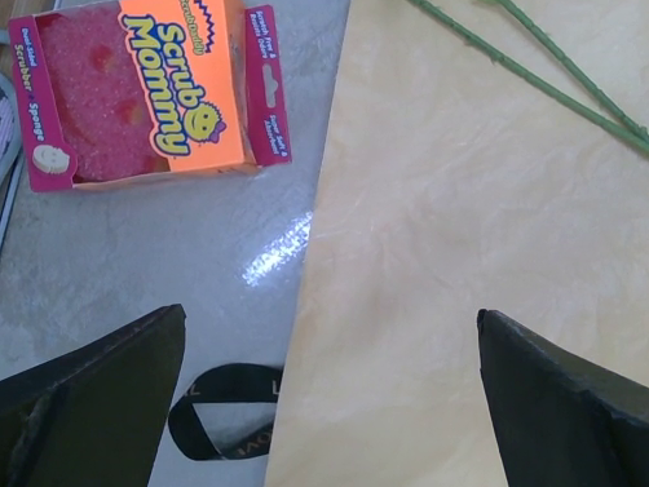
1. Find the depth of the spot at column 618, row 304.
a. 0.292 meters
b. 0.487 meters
a.
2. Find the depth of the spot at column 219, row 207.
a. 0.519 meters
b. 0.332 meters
b.
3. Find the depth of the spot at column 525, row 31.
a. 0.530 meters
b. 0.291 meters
b.
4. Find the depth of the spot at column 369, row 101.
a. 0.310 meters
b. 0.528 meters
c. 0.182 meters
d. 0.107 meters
a.
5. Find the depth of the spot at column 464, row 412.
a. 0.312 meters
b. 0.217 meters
a.
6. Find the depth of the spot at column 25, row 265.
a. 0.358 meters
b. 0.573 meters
a.
